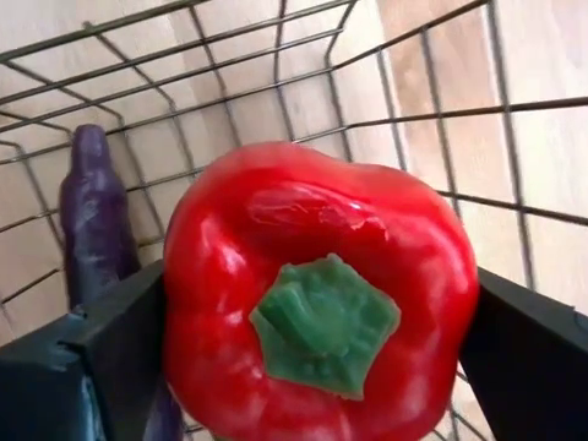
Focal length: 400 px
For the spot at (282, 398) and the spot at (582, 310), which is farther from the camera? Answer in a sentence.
Of the spot at (282, 398) and the spot at (582, 310), the more distant from the viewpoint is the spot at (582, 310).
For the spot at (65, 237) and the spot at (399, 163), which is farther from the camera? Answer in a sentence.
Of the spot at (65, 237) and the spot at (399, 163), the more distant from the viewpoint is the spot at (399, 163).
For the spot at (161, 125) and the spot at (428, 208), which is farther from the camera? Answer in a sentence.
Of the spot at (161, 125) and the spot at (428, 208), the more distant from the viewpoint is the spot at (161, 125).
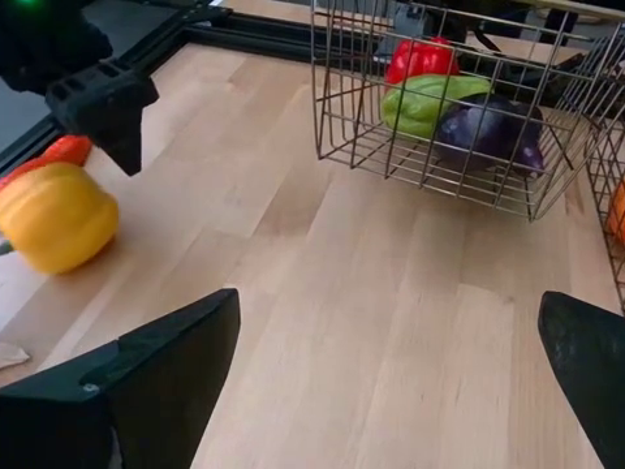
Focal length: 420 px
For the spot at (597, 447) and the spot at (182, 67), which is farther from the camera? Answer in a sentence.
Of the spot at (597, 447) and the spot at (182, 67), the more distant from the viewpoint is the spot at (182, 67).
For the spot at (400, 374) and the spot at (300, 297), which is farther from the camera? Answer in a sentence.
Of the spot at (400, 374) and the spot at (300, 297), the more distant from the viewpoint is the spot at (300, 297).
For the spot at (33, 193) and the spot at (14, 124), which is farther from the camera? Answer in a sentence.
Of the spot at (33, 193) and the spot at (14, 124), the more distant from the viewpoint is the spot at (14, 124).
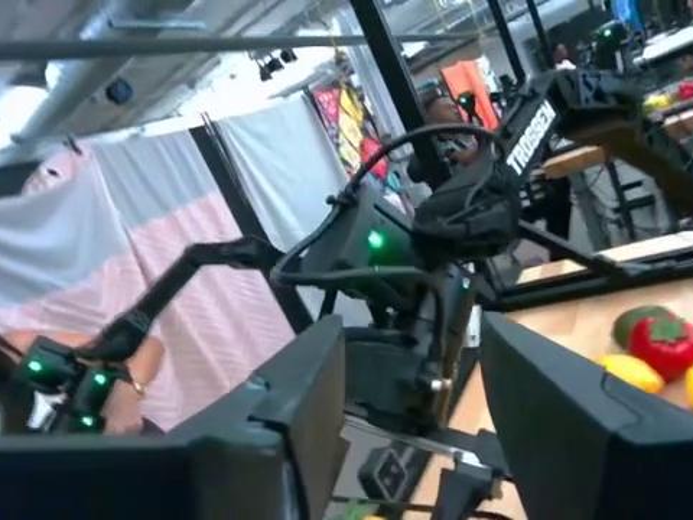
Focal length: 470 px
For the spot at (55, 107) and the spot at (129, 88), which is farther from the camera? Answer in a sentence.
Of the spot at (55, 107) and the spot at (129, 88), the more distant from the viewpoint is the spot at (129, 88).
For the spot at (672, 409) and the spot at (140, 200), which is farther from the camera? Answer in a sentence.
Of the spot at (672, 409) and the spot at (140, 200), the more distant from the viewpoint is the spot at (140, 200).
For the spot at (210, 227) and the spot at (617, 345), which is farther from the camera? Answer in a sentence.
Of the spot at (210, 227) and the spot at (617, 345), the more distant from the viewpoint is the spot at (210, 227).
